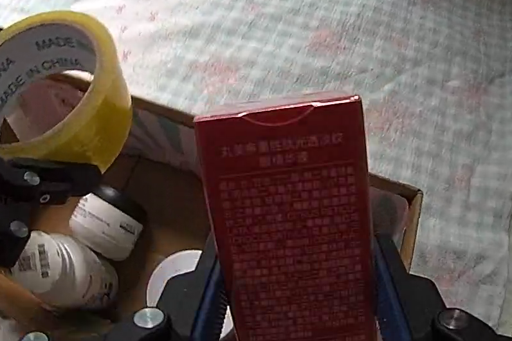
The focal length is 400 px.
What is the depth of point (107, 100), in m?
0.159
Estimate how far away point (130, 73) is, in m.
0.387
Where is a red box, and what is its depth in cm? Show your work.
Location: (284, 166)
Endpoints: (222, 267), (371, 247)
Apparent span = √((371 - 222)² + (267 - 247)²) = 150 px
Actual span ≈ 3.9 cm
Depth = focal length × actual span / apparent span = 400 × 3.9 / 150 = 10.4 cm
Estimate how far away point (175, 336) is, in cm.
7.2
